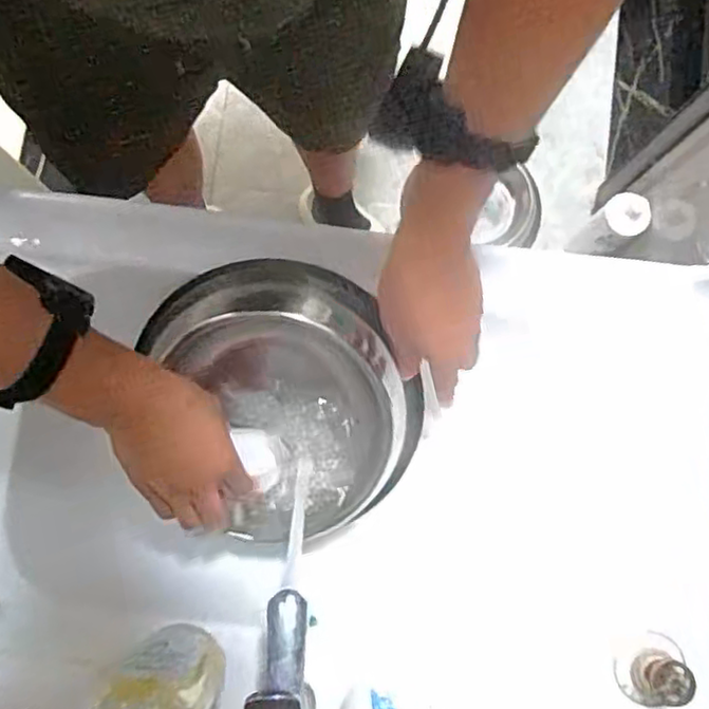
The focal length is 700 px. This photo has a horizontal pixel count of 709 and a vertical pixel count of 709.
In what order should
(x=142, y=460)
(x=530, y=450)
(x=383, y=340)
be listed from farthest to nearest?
1. (x=530, y=450)
2. (x=383, y=340)
3. (x=142, y=460)

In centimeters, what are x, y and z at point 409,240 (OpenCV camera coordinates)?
(3.7, -8.0, 48.5)

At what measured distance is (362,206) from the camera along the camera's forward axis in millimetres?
1427

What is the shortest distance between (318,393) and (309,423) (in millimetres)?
29

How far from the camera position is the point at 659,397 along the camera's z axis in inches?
26.28

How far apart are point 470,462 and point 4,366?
17.61 inches

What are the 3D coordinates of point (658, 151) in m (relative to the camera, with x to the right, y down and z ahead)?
(0.486, -0.327, 1.142)

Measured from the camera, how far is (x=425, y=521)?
684 mm

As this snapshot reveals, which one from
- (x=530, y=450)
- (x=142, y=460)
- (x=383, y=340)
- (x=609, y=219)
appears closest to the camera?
(x=142, y=460)

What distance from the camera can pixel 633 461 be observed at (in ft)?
2.201

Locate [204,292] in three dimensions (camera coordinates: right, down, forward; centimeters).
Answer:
(-13.5, -5.6, 61.8)

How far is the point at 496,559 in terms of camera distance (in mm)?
667

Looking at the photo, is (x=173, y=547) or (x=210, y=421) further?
(x=173, y=547)

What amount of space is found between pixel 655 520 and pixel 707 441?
8.5cm

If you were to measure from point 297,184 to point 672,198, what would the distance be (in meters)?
0.686

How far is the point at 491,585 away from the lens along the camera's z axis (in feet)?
2.152

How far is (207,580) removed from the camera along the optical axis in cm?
68.4

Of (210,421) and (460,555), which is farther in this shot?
(460,555)

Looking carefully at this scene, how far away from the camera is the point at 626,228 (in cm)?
117.6

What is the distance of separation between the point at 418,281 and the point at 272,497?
26.1cm

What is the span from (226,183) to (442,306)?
3.222 ft

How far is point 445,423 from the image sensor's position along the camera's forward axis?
2.362ft

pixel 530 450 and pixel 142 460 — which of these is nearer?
pixel 142 460
